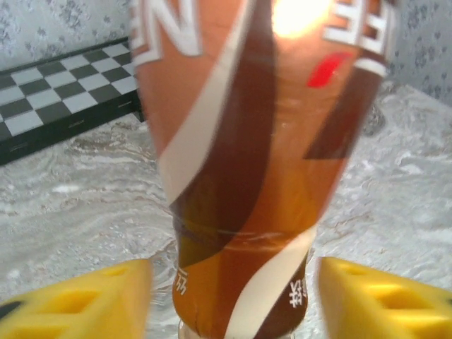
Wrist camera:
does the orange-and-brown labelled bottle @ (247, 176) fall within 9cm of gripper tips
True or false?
true

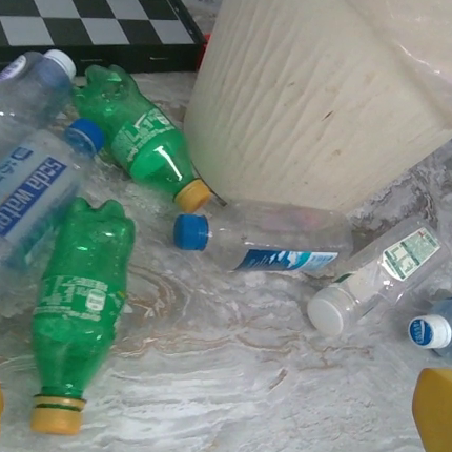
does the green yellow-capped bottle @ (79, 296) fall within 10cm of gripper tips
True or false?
false

